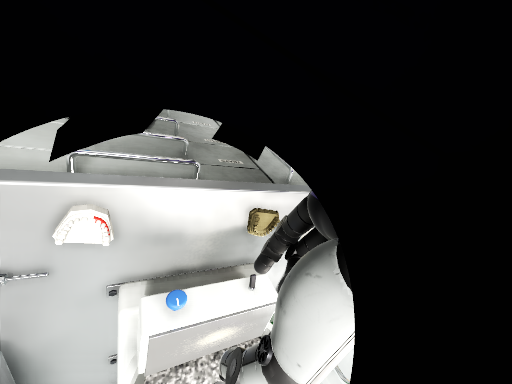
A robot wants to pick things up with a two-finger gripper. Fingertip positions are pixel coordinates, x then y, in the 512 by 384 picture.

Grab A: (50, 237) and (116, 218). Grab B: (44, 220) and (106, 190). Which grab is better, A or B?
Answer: A

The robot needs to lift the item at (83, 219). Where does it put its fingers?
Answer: [[46, 221], [122, 229]]

